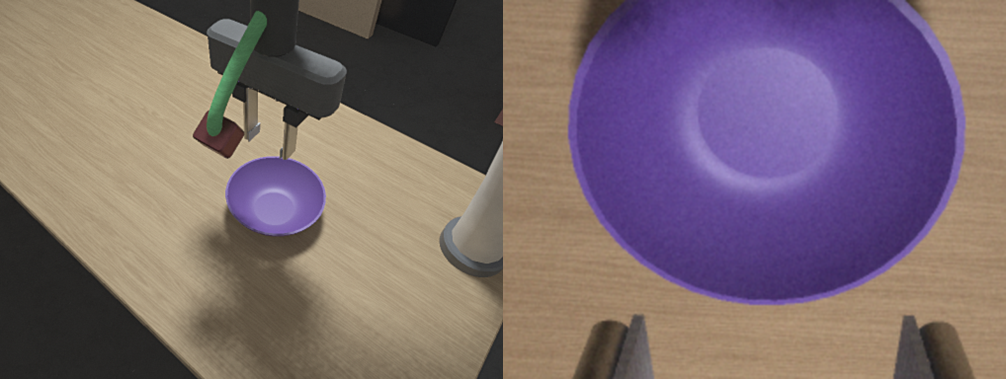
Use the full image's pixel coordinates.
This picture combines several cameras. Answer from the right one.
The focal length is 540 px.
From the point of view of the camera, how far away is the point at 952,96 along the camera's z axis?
185mm

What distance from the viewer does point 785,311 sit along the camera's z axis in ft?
0.978

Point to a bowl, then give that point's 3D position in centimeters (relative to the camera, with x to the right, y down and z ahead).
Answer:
(765,127), at (0.5, -2.7, 23.6)

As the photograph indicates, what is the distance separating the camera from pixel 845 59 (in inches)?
8.53

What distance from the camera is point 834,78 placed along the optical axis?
0.732 ft

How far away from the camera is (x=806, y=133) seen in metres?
0.237

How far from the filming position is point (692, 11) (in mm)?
197

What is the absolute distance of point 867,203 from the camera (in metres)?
0.237

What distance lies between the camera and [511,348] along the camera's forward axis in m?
0.323
